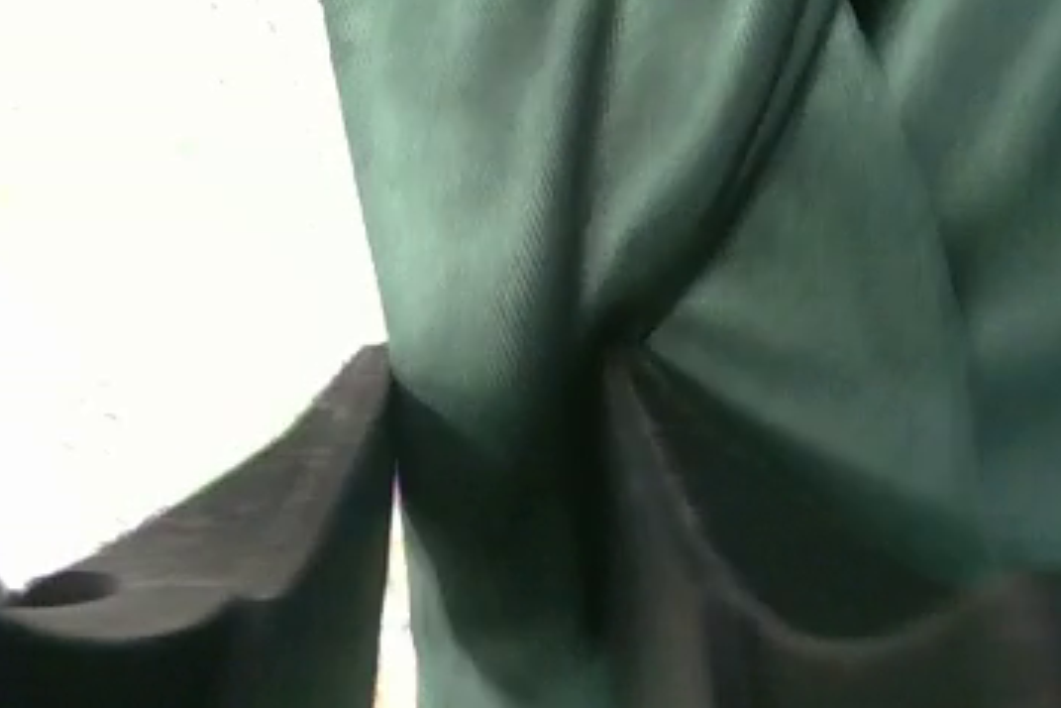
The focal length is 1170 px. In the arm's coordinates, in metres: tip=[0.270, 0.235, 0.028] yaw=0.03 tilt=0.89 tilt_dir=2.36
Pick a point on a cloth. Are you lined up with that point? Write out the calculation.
Cloth: at (994, 120)
Going straight down, the gripper lands at: (498, 372)
Error right in the picture ≈ 0.055 m
Error up in the picture ≈ 0.038 m
Picture right, in the arm's axes = (cos(yaw), sin(yaw)) = (cos(0.03), sin(0.03)) = (1.000, 0.030)
Picture up, in the arm's axes = (-sin(yaw), cos(yaw)) = (-0.030, 1.000)
Move = error right × picture right + error up × picture up = 0.055 × (1.000, 0.030) + 0.038 × (-0.030, 1.000) = (0.054, 0.040) m
New position = tip + move = (0.270, 0.235) + (0.054, 0.040) = (0.324, 0.275) m
Distance to move = √(0.054² + 0.040²) = 0.067 m
Lined up (within 0.02 m)? 0.067 ≥ 0.02, so no
